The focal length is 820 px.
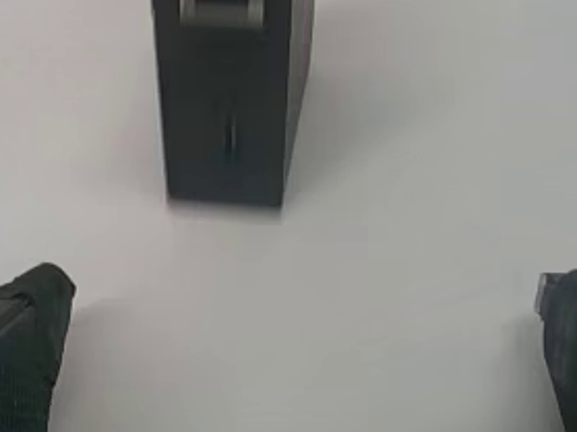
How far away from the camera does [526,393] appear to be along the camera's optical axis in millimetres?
104

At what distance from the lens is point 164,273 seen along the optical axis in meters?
0.12

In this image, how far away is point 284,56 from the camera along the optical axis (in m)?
0.11

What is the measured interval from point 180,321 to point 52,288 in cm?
2.0

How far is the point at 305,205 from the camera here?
0.13 metres

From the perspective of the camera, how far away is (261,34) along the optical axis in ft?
0.35

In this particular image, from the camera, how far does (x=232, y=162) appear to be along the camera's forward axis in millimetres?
121

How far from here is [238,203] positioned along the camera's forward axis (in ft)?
0.42

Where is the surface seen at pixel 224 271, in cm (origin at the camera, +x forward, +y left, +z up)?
(12.1, 1.0, -0.8)

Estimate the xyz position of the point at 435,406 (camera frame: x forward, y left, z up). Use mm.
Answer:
(103, -18, -24)

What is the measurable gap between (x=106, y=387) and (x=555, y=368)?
5.5cm

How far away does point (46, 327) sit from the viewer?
9.6 centimetres

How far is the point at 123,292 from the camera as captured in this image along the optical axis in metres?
0.12

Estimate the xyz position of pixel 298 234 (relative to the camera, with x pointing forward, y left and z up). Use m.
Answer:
(0.127, -0.001, -0.003)
